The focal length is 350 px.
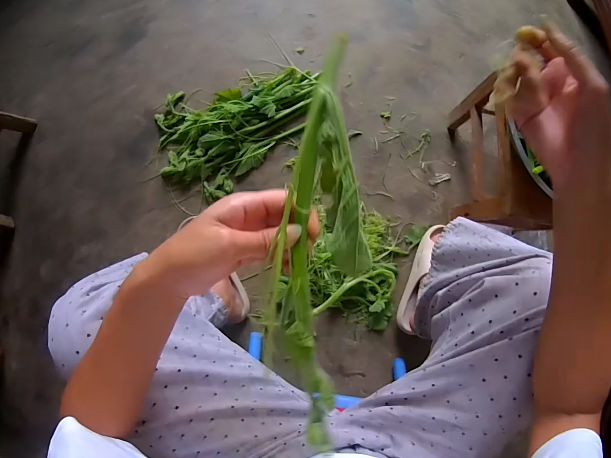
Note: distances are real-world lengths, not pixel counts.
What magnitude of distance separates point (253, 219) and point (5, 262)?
39.45 inches

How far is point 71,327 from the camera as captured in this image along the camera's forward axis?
0.298m

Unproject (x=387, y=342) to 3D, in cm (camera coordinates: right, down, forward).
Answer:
(19.7, 26.5, 78.5)

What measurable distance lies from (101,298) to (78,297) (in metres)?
0.031

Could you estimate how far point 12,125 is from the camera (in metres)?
0.675

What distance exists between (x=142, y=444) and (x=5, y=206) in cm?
92.8

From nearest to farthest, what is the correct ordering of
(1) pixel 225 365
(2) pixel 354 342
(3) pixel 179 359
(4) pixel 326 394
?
(4) pixel 326 394, (3) pixel 179 359, (1) pixel 225 365, (2) pixel 354 342

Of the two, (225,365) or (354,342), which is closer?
(225,365)

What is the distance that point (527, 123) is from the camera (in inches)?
9.07

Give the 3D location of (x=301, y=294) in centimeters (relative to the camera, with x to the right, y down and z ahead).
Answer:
(-0.3, 5.0, 26.1)

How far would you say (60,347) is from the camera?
296 mm

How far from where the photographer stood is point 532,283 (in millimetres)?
299

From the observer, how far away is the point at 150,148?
77.4 centimetres

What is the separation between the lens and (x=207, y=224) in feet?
0.805

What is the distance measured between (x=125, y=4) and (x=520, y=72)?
105.2 centimetres

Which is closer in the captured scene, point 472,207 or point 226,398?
point 226,398

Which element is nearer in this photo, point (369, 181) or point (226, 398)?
point (226, 398)

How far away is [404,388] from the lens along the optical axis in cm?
38.2

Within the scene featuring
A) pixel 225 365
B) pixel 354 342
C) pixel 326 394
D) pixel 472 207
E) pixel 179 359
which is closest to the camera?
pixel 326 394

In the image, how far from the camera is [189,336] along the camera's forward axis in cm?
41.4

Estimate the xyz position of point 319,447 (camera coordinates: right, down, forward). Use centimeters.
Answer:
(1.6, 21.1, 29.2)

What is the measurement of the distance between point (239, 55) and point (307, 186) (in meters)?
0.685

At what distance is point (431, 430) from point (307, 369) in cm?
21.4
